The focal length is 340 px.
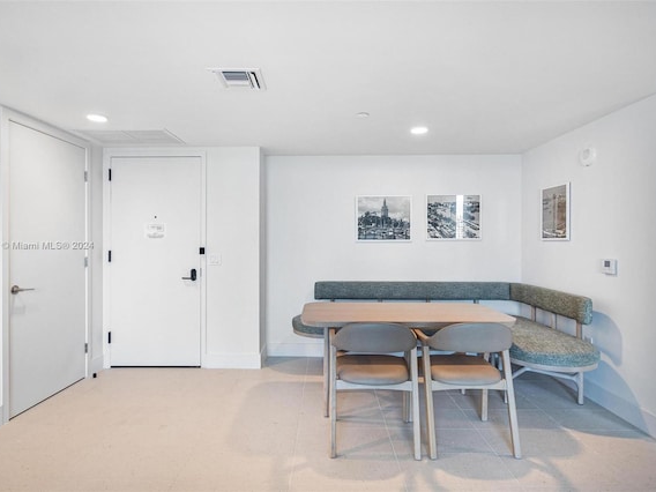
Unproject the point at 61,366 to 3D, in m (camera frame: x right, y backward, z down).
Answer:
(-2.55, -3.11, 1.15)

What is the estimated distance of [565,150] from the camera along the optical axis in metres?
3.43

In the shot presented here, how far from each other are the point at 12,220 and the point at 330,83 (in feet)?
9.00

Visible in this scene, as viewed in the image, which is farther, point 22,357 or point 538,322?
point 538,322

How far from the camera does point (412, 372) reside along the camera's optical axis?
90.9 inches

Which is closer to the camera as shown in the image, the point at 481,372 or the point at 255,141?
the point at 481,372

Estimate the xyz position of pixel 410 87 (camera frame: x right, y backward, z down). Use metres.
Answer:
(0.56, -2.30, -1.08)

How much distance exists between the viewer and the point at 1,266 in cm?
251

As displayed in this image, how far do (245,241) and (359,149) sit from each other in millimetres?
1694

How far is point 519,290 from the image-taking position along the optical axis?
3956 mm

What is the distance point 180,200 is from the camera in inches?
148

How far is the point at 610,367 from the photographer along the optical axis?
292 centimetres

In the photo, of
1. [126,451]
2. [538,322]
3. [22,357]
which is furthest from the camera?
[538,322]

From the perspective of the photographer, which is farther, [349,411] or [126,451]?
[349,411]

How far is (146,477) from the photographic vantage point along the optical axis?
199 cm

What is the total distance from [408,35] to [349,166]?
98.8 inches

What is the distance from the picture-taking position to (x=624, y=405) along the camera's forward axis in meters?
2.79

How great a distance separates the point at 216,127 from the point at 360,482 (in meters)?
2.99

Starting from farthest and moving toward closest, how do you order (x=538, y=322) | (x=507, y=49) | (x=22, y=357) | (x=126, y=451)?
(x=538, y=322) → (x=22, y=357) → (x=126, y=451) → (x=507, y=49)

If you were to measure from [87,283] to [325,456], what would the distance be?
9.76ft

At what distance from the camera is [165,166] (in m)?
3.74

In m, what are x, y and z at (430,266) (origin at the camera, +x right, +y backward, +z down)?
(1.27, -4.24, 0.25)

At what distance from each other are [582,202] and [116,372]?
503 centimetres
